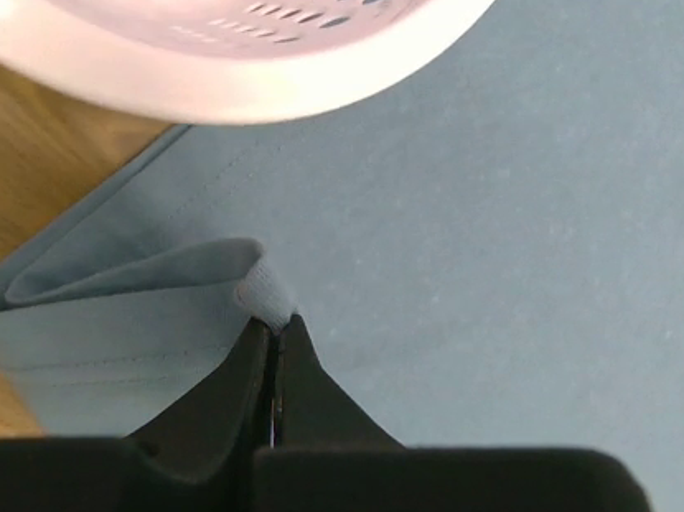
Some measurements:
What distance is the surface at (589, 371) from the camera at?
0.292 m.
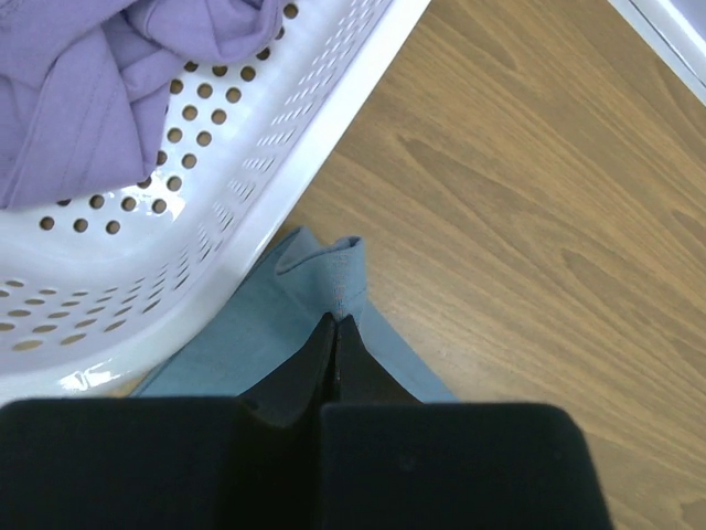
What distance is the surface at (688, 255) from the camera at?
0.290 m.
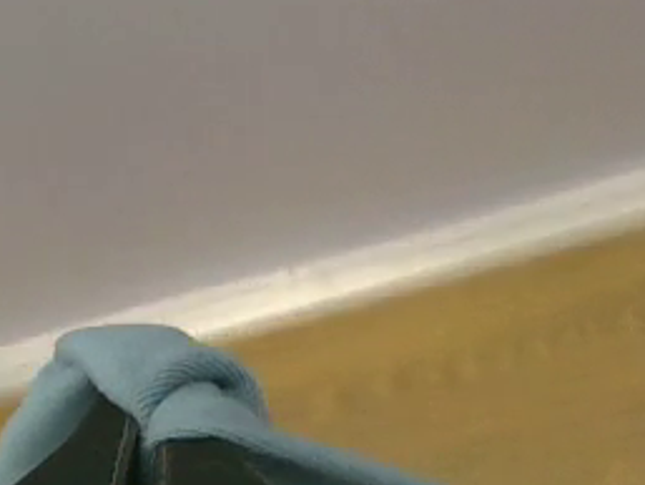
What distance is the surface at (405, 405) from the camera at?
0.571 m.
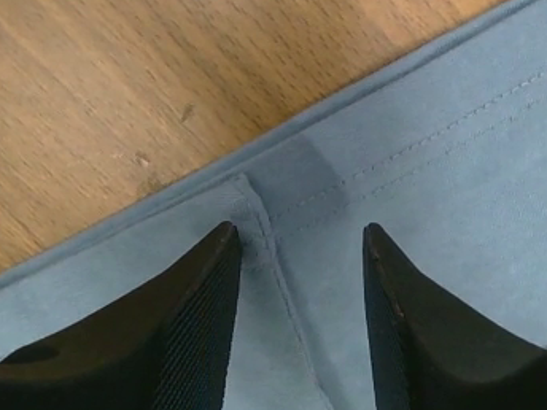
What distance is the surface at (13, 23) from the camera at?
0.151 m.
